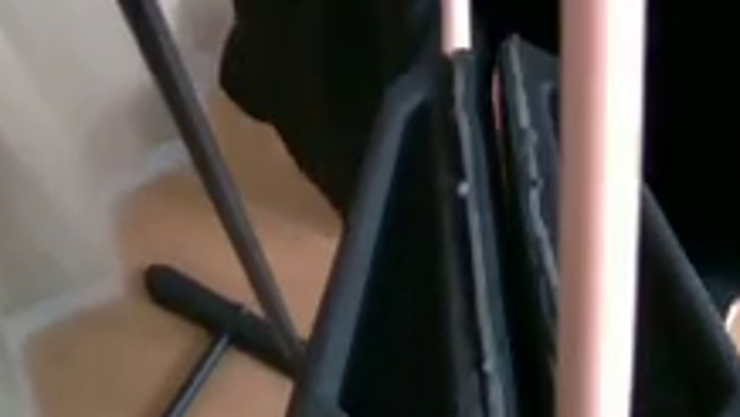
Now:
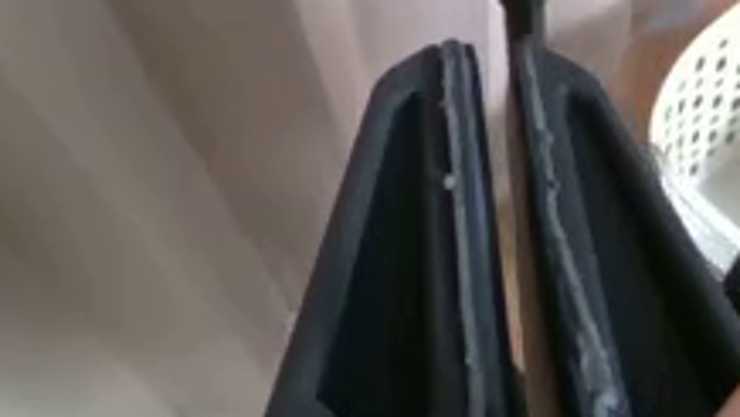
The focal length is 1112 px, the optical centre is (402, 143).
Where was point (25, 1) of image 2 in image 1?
out of view
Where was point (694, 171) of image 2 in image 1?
hidden
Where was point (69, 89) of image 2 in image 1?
out of view
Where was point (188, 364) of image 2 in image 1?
out of view
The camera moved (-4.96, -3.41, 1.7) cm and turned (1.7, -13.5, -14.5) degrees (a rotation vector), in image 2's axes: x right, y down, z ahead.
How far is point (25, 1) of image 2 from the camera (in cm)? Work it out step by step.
In image 1: out of view, so can't triangulate
Estimated depth: about 71.8 cm
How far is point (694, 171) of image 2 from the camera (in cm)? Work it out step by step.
In image 1: hidden, so can't triangulate
Estimated depth: about 126.5 cm
